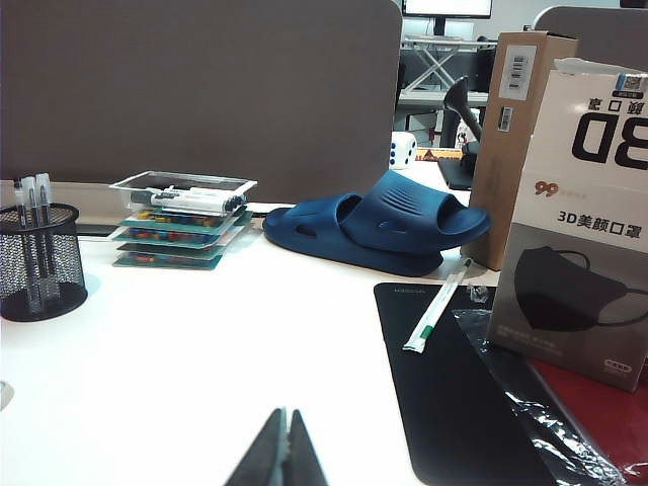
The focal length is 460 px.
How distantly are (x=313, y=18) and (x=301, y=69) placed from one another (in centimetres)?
7.2

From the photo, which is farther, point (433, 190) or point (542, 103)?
point (433, 190)

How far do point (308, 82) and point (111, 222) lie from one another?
14.96 inches

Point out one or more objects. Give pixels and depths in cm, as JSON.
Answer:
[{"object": "mask box", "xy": [581, 223], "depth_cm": 36.3}, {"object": "black mat", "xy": [476, 385], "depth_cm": 38.9}]

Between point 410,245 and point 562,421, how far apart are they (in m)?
0.27

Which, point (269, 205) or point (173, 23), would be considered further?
point (269, 205)

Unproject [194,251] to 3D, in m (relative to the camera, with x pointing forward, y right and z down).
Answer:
(0.601, -0.176, 0.013)

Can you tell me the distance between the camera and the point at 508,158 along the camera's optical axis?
57.3cm

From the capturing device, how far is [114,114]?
73.6cm

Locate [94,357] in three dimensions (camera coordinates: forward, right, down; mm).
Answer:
(410, -208, 103)

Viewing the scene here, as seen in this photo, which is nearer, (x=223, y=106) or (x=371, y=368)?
(x=371, y=368)

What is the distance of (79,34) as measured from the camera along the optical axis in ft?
2.27

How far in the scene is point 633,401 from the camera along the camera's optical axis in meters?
0.37

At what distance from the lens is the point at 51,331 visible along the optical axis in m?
0.45

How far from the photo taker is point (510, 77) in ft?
1.82

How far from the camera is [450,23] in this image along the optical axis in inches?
150.84

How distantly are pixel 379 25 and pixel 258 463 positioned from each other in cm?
70.4

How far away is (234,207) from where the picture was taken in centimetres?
62.7
